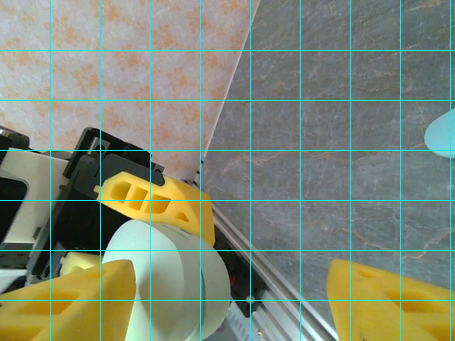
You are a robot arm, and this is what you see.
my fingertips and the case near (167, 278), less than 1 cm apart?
no
